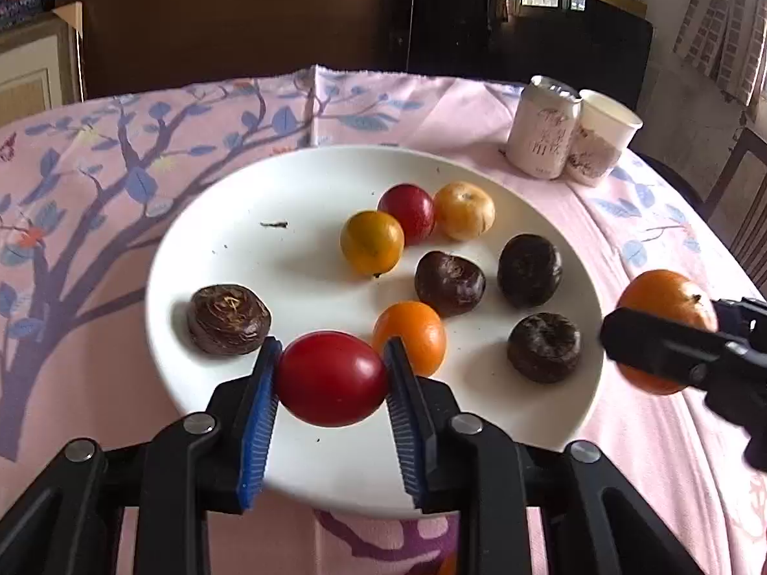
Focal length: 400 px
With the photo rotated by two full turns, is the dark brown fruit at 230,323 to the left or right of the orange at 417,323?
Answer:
Left
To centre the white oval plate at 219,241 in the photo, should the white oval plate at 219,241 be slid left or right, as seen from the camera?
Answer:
Right
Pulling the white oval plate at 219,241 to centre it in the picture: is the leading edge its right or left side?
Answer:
Right
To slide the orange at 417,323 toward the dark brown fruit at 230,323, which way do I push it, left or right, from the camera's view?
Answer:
Left
